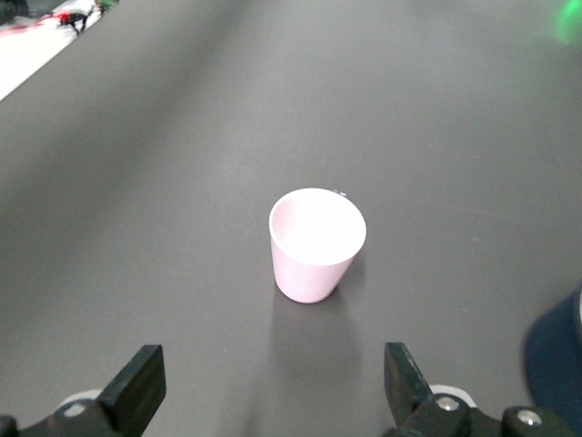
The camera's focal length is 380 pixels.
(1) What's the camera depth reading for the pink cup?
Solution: 34.6 cm.
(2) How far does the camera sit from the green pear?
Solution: Green pear not found.
